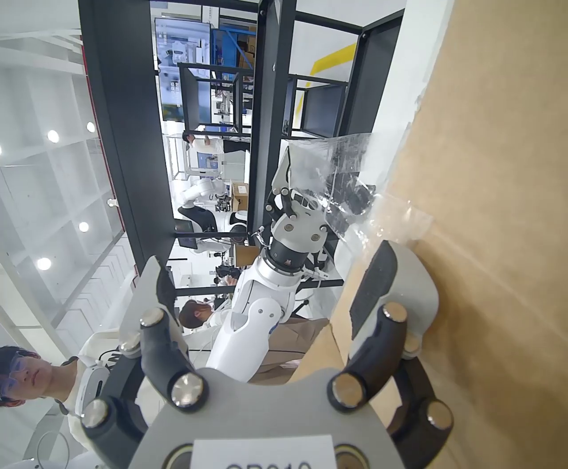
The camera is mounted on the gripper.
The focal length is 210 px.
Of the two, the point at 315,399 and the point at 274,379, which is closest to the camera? The point at 315,399.
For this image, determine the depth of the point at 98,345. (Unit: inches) 29.7 inches.
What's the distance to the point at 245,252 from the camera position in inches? 24.6 inches.
